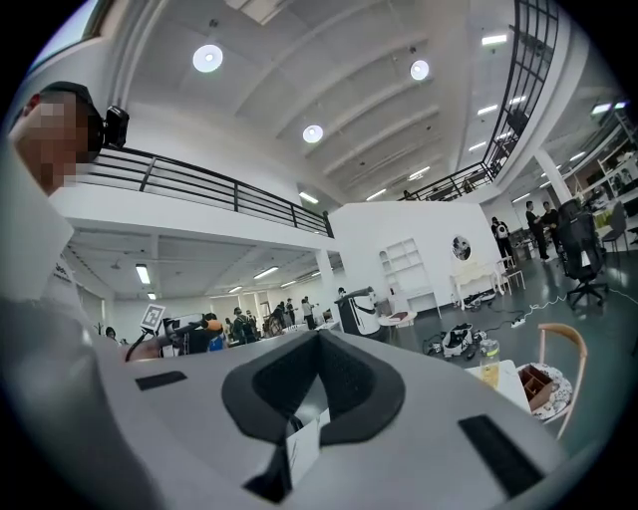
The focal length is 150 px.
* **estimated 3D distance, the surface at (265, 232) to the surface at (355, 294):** 2.01m
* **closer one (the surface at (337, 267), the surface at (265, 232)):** The surface at (265, 232)
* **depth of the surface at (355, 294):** 2.81m
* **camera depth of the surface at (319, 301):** 6.77m
